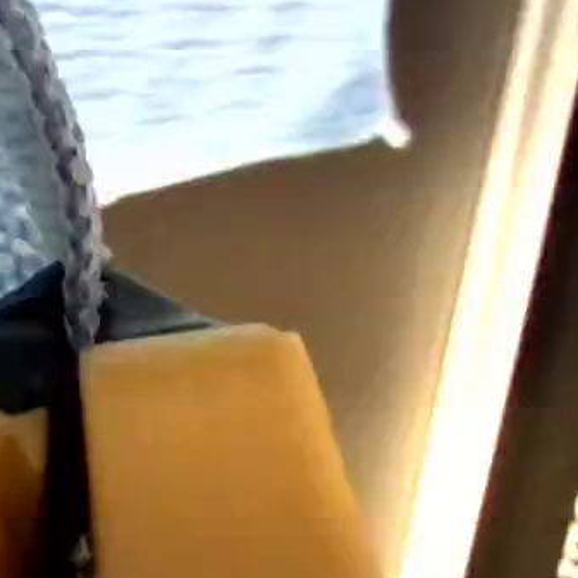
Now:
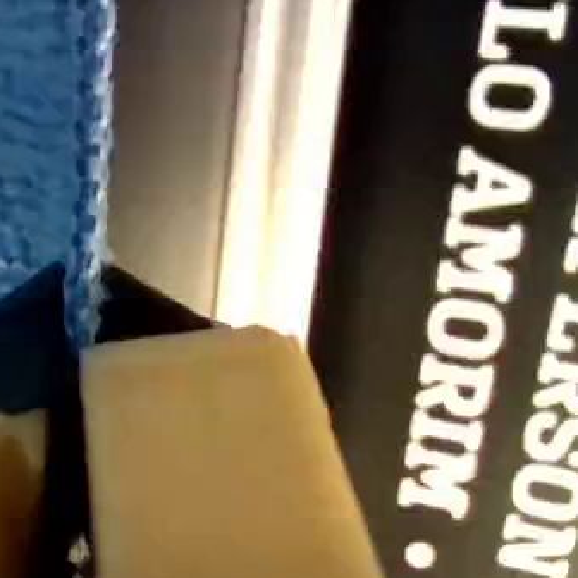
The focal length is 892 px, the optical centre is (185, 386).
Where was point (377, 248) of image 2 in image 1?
out of view
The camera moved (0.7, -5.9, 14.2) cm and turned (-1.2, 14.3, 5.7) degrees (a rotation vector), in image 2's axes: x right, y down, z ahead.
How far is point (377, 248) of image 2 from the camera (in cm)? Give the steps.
In image 1: out of view, so can't triangulate
Depth by eye ≈ 36.8 cm
